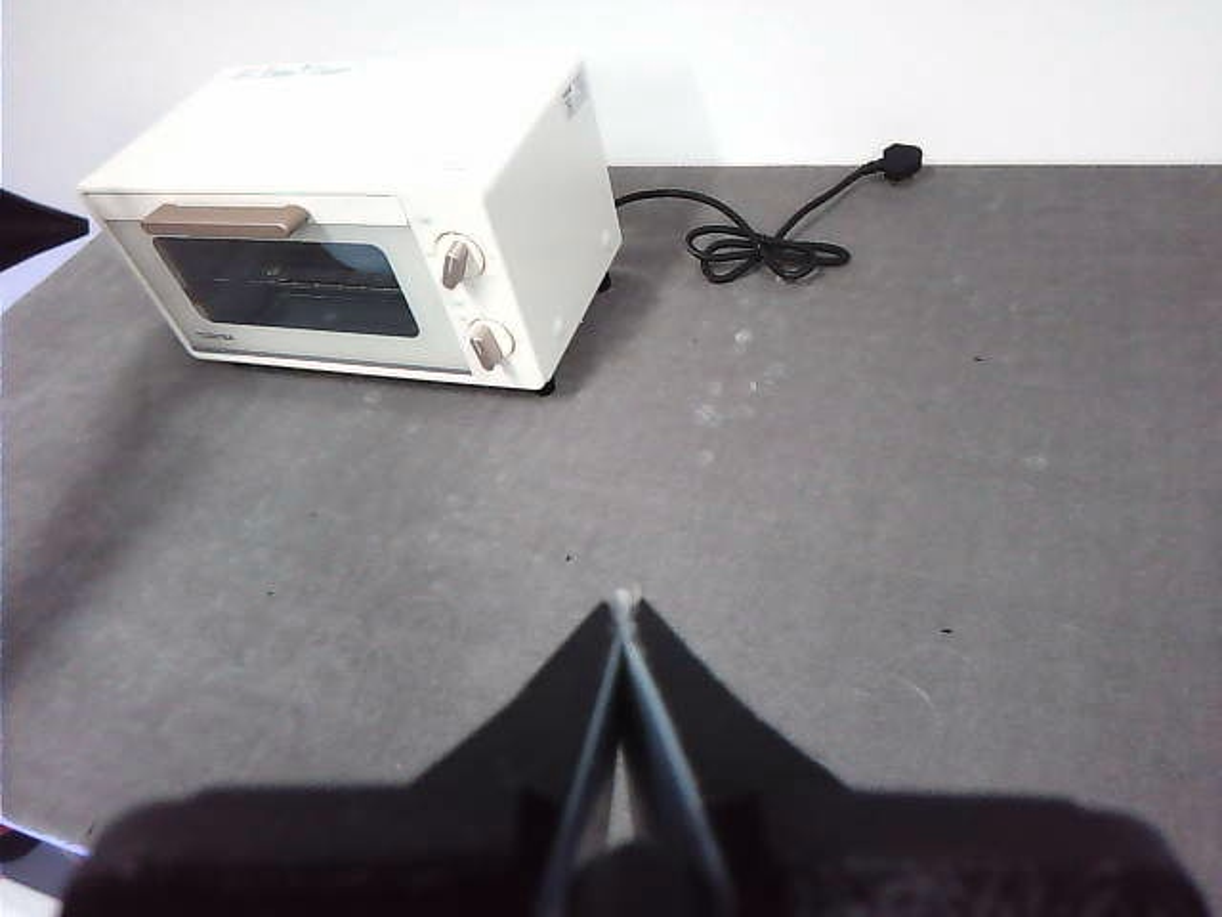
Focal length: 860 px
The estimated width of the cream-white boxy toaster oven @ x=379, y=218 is 0.253m.
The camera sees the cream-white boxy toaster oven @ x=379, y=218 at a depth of 0.589m.
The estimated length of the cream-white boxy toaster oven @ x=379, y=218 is 0.412m.
